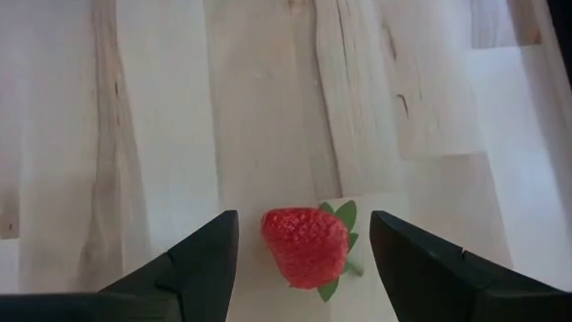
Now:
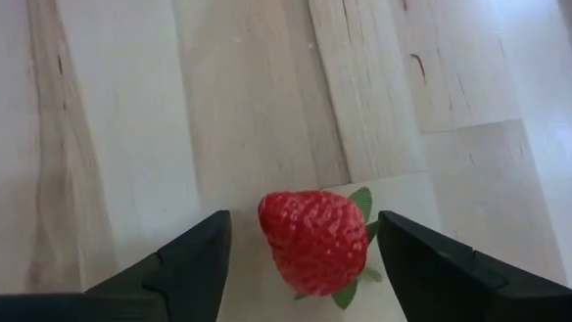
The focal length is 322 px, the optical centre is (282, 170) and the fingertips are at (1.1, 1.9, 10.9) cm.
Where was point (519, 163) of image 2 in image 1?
[481, 188]
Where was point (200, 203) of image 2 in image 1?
[220, 206]
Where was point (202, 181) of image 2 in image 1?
[222, 189]
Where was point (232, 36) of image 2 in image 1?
[253, 72]
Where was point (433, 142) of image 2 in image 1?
[411, 166]
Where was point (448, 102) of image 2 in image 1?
[425, 134]
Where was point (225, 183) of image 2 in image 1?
[241, 192]
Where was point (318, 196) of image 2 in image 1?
[310, 213]
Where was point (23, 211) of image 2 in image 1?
[81, 203]
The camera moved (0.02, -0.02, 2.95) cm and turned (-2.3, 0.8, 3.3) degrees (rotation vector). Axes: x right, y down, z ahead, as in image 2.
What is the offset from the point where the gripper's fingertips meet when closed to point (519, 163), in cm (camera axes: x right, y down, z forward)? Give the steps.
Same point in image 1: (481, 188)
Lens distortion: small
Corrected for the turn = (481, 188) rotated by (2.3, -0.8, -3.3) degrees = (475, 164)
Shift in x = 475 − 519 = -44 px
Pixels from centre = 475 − 282 = 193 px
Depth = (focal length × move right − pixels from centre × move ahead) ÷ shift = (322 × 0.02 − 193 × 2.95) ÷ (-44) = (6.44 − 569.35) ÷ (-44) = -562.91 ÷ (-44) = 12.8 cm
Right of the camera ≈ 9.6 cm
Down from the camera ≈ -0.3 cm
From the fingertips = (right, down, depth) − fingertips = (9.6, -0.3, 12.8) − (1.1, 1.9, 10.9) = (8.5, -2.2, 1.9) cm
Between the fingers? no
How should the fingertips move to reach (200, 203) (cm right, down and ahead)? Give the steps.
Same point in image 1: (220, 206)
Lens distortion: small
Corrected for the turn = (220, 206) rotated by (2.3, -0.8, -3.3) degrees = (217, 197)
Shift in x = 217 − 200 = 17 px
Pixels from centre = 217 − 282 = -65 px
Depth = (focal length × move right − pixels from centre × move ahead) ÷ shift = (322 × 0.02 − (-65) × 2.95) ÷ 17 = (6.44 − (-191.75)) ÷ 17 = 198.19 ÷ 17 = 11.7 cm
Right of the camera = (x − centre x) × depth ÷ focal length = (200 − 282) × 11.7 ÷ 322 = -3.0 cm
Down from the camera = (y − centre y) × depth ÷ focal length = (203 − 170) × 11.7 ÷ 322 = 1.2 cm
From the fingertips = (right, down, depth) − fingertips = (-3.0, 1.2, 11.7) − (1.1, 1.9, 10.9) = (-4.1, -0.7, 0.8) cm
Between the fingers? maybe
